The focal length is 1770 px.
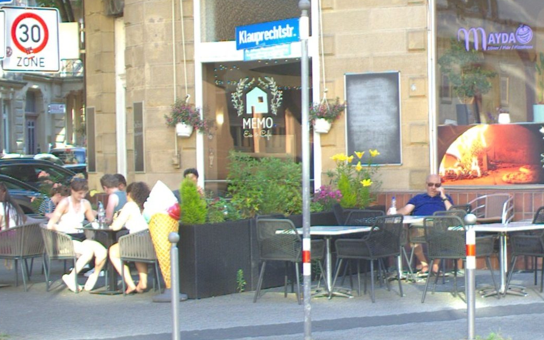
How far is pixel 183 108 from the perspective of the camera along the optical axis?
24433 mm

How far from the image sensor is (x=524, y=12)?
26.2m

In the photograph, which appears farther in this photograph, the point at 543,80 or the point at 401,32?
the point at 543,80

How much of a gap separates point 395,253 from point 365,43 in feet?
17.2

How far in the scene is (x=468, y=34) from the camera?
2460 cm

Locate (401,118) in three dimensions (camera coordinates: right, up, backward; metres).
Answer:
(1.66, 0.65, -22.81)

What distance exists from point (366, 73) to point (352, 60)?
268 mm

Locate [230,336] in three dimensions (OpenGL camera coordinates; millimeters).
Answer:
(-381, -1496, -16076)

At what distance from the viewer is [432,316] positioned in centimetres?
1690

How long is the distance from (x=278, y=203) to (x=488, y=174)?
3.21 metres

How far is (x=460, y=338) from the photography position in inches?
594

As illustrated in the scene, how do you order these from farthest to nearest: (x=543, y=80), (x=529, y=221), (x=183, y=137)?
(x=543, y=80) → (x=183, y=137) → (x=529, y=221)

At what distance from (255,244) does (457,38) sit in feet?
19.1

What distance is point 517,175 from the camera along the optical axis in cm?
2202

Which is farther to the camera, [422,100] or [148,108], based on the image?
[148,108]

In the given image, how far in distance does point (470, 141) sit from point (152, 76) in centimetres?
502

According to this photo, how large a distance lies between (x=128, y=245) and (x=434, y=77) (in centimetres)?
483

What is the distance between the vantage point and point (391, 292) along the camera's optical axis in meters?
19.3

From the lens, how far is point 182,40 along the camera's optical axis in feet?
80.1

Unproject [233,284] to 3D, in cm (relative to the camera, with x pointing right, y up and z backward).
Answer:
(-43, -124, -1940)

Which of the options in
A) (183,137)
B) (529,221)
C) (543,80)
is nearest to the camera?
(529,221)

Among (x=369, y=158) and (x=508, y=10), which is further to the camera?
(x=508, y=10)

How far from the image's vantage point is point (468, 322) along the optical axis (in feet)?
53.4
